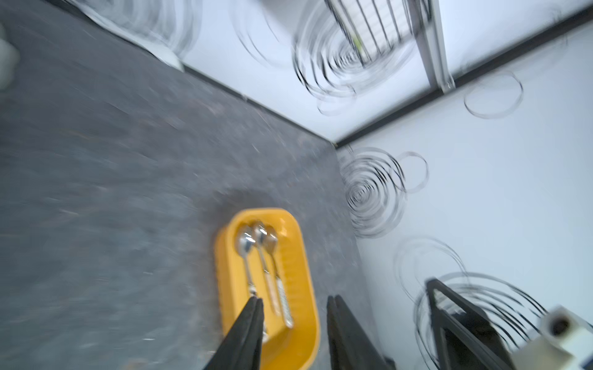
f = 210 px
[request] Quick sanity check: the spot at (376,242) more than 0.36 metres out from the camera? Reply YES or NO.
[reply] YES.
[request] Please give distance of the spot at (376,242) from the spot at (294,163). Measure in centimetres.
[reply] Estimated: 41.5 centimetres.
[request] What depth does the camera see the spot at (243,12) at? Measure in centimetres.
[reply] It's about 37.8 centimetres away.
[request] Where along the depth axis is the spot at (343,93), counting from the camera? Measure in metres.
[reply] I'd estimate 0.623 metres.
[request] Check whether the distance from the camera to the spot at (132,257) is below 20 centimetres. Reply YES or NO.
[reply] NO.
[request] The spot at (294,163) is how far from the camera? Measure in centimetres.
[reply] About 58.6 centimetres.
